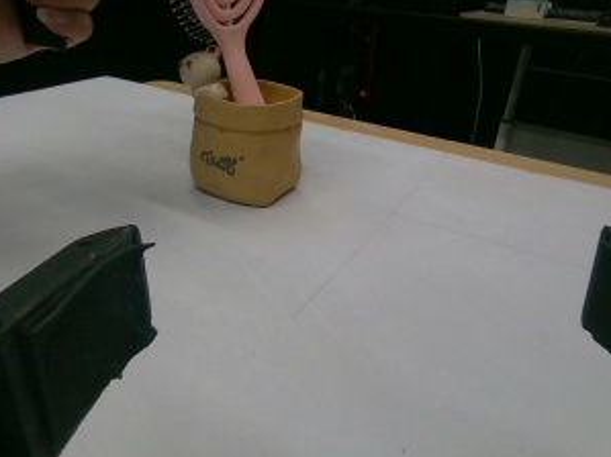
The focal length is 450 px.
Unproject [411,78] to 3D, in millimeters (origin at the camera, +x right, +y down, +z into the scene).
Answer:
(438, -617, 1803)

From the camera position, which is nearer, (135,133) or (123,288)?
(123,288)

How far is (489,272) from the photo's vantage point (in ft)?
0.87

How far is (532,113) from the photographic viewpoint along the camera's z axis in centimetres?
155.8

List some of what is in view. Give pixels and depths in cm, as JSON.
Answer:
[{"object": "pink plastic hairbrush", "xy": [227, 29], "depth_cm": 29.8}, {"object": "small mustard-yellow fabric pouch", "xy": [246, 145], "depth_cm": 30.5}]

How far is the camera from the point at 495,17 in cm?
110.8

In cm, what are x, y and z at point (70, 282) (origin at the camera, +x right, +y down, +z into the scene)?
(-3.4, 0.8, 6.7)

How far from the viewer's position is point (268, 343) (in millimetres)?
212

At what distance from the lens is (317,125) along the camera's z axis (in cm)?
50.4

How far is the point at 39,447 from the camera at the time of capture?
59 mm

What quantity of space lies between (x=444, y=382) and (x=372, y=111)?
6.563 ft

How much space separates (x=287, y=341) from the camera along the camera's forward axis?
21.3cm

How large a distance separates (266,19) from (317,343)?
151.0 cm

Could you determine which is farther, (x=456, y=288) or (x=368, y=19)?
(x=368, y=19)

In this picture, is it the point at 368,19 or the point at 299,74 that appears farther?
the point at 299,74

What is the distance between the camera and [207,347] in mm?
209

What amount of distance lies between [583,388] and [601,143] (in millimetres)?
1589

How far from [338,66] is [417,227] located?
1803 millimetres
